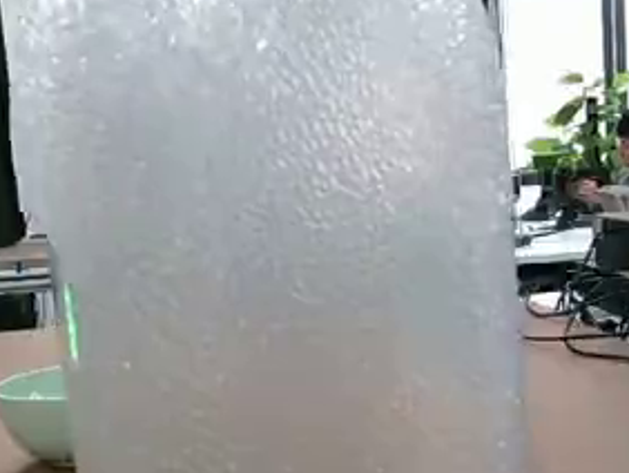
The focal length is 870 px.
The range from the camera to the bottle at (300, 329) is 13 centimetres.
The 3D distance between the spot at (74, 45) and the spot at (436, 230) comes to 6 centimetres.
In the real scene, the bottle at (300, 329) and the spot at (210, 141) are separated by 3 centimetres, point to point.
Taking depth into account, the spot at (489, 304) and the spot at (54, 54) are 8 centimetres apart.
